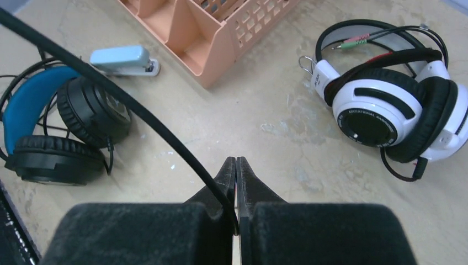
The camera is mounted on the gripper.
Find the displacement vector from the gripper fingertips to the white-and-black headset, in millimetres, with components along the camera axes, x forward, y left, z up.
(96, -169, 40)
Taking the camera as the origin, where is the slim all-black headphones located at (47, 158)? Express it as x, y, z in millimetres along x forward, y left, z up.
(282, 227, -26)
